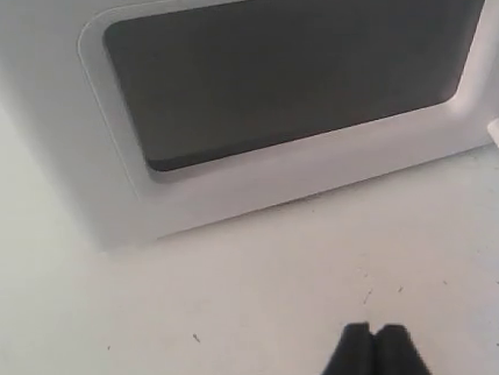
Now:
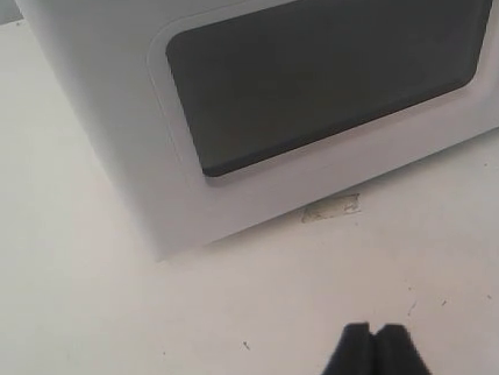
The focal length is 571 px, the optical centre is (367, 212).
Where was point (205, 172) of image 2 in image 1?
[150, 166]
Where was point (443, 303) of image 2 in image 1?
[400, 291]
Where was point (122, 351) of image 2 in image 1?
[69, 350]
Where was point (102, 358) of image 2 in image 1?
[48, 358]
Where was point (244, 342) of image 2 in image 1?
[198, 338]
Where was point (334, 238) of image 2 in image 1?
[289, 228]
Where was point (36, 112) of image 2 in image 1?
out of view
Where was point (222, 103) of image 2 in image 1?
[166, 93]
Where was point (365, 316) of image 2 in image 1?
[322, 307]
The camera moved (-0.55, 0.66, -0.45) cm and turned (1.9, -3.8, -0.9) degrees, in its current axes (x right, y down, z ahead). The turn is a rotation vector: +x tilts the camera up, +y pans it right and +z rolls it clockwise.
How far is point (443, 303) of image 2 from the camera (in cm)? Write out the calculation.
Match in image 1: (400, 291)
Lens distortion: small
Corrected for the turn = (400, 291) rotated by (-1.9, 3.8, 0.9) degrees = (437, 312)
Shift in y = 312 − 303 = 9 px, too small to triangulate
Depth by eye ≈ 43.2 cm
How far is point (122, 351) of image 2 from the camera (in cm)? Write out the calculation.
Match in image 1: (69, 350)
Lens distortion: small
Corrected for the turn = (69, 350) rotated by (-1.9, 3.8, 0.9) degrees = (111, 361)
Shift in x = 111 − 122 = -11 px
Pixels from centre = 111 − 367 = -256 px
Depth = (focal length × move right − pixels from centre × move ahead) ÷ shift = (571 × (-0.55) − (-256) × (-0.45)) ÷ (-11) = (-314.05 − 115.2) ÷ (-11) = -429.25 ÷ (-11) = 39.0 cm
